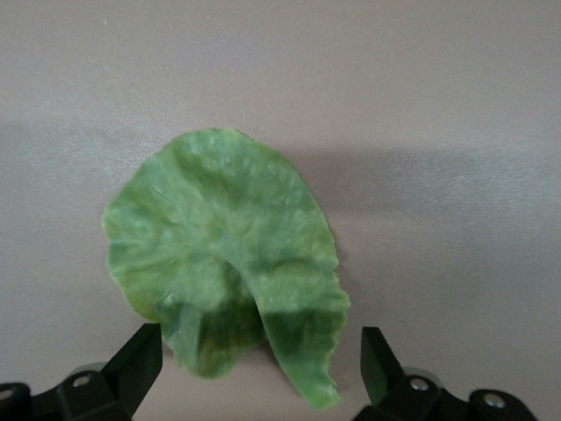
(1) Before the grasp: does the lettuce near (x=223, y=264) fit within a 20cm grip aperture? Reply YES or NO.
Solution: YES
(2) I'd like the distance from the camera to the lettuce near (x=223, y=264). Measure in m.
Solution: 0.161m
